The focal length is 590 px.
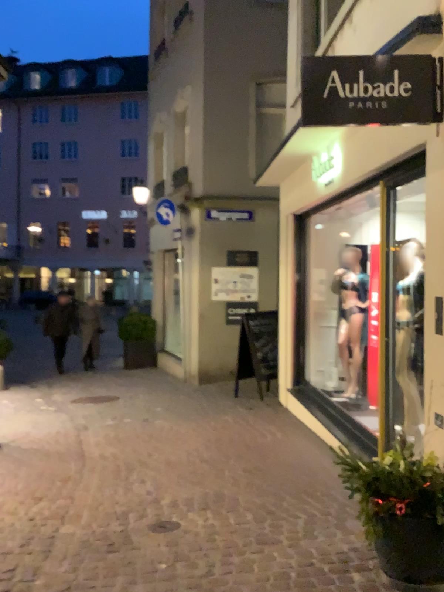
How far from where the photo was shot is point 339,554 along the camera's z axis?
317cm

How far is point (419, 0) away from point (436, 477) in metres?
2.56

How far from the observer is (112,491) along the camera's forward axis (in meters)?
4.35

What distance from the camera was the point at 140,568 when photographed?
3096mm

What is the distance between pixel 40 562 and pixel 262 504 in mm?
1449

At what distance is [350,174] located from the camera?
4820 mm

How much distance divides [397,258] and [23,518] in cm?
316

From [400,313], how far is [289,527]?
175 cm

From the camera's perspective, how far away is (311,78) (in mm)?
3195

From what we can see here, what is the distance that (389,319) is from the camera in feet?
14.7

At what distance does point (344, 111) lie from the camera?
3.14 metres

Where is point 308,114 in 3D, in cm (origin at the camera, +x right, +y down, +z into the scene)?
(48, -100, 319)

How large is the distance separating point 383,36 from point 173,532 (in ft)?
11.3

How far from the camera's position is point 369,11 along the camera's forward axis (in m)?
4.17

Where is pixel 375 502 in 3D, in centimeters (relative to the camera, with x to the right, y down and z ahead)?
(73, 98, 285)

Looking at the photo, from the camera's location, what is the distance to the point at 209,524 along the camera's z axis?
367 centimetres

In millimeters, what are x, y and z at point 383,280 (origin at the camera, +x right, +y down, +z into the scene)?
(1262, -121, 4580)
